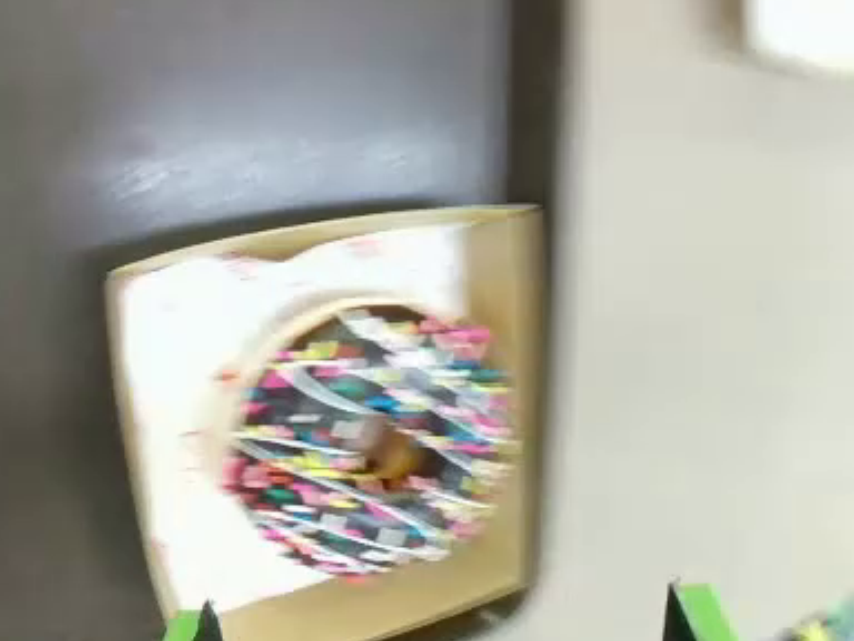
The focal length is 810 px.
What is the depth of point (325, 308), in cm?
24.8
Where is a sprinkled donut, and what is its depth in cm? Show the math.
Position in the image: (374, 439)
Endpoints: (329, 573), (416, 311)
Size in pixels = √((416 - 329)² + (573 - 311)²) = 276 px
Physical size ≈ 9.2 cm
Depth = focal length × physical size / size in pixels = 810 × 9.2 / 276 = 27.0 cm
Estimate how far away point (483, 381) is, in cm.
26.6
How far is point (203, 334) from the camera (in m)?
0.233
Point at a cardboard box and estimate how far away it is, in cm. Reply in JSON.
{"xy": [334, 617], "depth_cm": 27.8}
